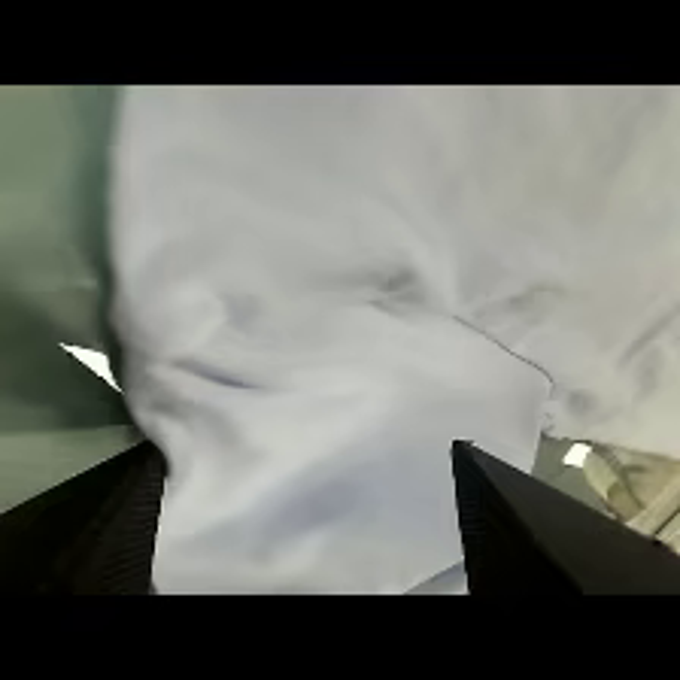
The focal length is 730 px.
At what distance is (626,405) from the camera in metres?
0.365

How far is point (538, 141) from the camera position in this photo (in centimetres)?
19.9

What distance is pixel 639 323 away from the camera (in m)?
0.312

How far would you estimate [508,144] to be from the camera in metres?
0.193

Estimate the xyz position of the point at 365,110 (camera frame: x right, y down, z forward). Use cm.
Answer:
(1.1, -5.3, 16.0)

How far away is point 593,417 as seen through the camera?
35.1cm

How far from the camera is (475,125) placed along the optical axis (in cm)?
18.2

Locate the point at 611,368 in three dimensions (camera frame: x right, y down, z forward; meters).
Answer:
(0.132, 0.008, 0.327)

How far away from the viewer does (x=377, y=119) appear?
0.538ft

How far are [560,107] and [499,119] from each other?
0.87 inches

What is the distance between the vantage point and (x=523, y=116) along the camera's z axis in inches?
7.46

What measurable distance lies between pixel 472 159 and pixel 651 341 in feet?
0.614

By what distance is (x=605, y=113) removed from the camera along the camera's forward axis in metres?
0.208

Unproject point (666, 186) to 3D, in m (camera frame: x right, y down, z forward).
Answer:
(0.121, -0.058, 0.254)

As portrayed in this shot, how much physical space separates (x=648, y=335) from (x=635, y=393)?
0.047 metres
